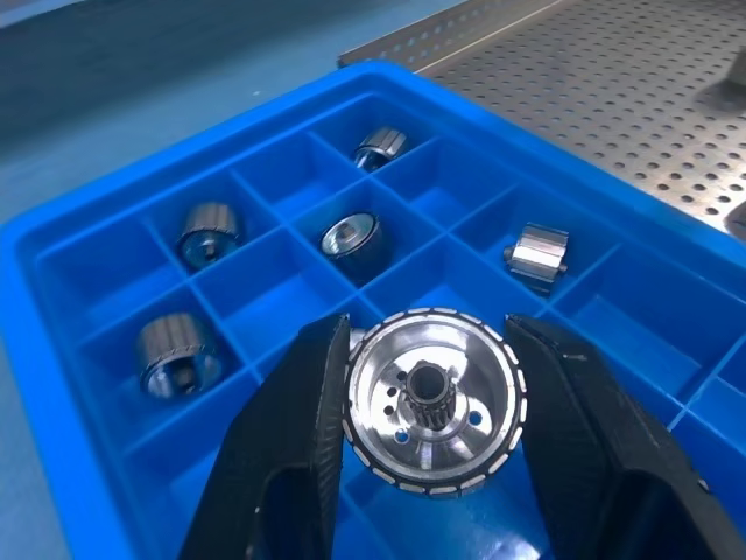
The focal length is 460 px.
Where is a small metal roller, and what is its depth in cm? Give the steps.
Location: (177, 350)
Edge pixels: (168, 316), (185, 393)
Span in pixels = sqrt((185 - 168)^2 + (393 - 316)^2) = 79 px
True span: about 3.4 cm
Depth = focal length * true span / span in pixels = 460 * 3.4 / 79 = 19.8 cm
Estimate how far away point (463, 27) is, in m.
0.398
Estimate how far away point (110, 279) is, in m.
0.230
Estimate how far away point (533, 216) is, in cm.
22.7
